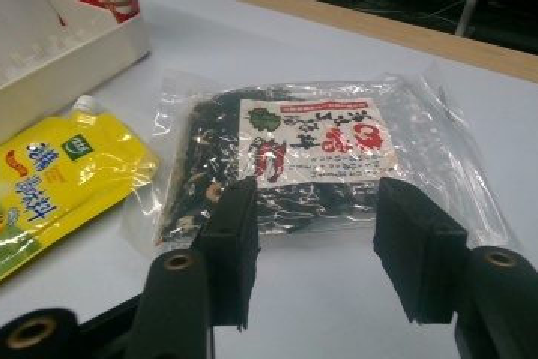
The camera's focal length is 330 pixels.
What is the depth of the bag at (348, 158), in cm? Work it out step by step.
Real span ~ 25.2 cm
Edge pixels: (169, 162), (479, 156)
Apparent span = sqrt((479 - 169)**2 + (162 - 156)**2) = 310 px
Distance from the camera = focal length * real span / apparent span = 330 * 25.2 / 310 = 26.8 cm
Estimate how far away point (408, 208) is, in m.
0.082
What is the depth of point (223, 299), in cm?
7.4
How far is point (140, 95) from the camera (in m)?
0.353
